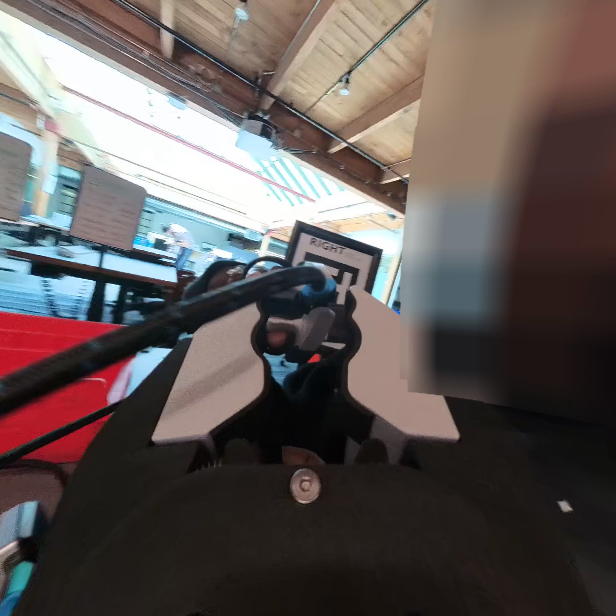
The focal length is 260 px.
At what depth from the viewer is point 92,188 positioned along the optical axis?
115.0cm

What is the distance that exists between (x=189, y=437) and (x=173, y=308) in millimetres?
32

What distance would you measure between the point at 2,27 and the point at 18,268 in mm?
3122

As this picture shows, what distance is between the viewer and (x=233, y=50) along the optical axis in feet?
10.281

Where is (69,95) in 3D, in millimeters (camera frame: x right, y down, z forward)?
(-3984, -3545, 4311)

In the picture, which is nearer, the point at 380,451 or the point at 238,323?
the point at 380,451

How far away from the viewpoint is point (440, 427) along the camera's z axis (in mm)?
63

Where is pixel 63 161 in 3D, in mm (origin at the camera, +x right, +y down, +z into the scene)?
(-4605, -2753, 4858)

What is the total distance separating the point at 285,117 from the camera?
152.83 inches

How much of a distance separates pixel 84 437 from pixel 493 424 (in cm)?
37.6

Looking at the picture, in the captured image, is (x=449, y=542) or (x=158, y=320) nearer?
(x=449, y=542)

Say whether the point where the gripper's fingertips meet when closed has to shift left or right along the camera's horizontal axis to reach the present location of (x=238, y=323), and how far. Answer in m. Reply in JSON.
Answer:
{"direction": "left", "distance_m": 0.026}

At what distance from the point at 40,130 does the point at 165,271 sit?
5.216 m

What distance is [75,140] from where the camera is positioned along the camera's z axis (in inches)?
184.91

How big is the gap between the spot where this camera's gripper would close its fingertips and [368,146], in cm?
498.5

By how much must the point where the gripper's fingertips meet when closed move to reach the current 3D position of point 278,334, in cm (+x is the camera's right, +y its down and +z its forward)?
(-2.1, 2.9, 4.7)

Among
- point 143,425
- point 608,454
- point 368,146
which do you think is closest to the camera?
point 143,425

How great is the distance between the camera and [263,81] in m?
3.462

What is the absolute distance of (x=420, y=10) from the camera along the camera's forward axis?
221.8cm

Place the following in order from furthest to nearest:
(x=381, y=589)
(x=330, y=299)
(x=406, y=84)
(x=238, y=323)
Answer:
(x=406, y=84)
(x=330, y=299)
(x=238, y=323)
(x=381, y=589)

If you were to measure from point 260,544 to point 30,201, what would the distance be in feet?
23.204

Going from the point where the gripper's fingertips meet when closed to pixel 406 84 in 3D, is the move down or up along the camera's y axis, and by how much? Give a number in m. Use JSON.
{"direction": "up", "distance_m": 2.548}

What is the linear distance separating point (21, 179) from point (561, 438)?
1733 millimetres

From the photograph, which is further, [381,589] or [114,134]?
[114,134]

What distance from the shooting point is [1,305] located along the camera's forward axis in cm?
249.3

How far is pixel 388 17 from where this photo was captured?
7.652ft

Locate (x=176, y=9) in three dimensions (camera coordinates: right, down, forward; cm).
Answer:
(-142.6, -324.1, 280.6)
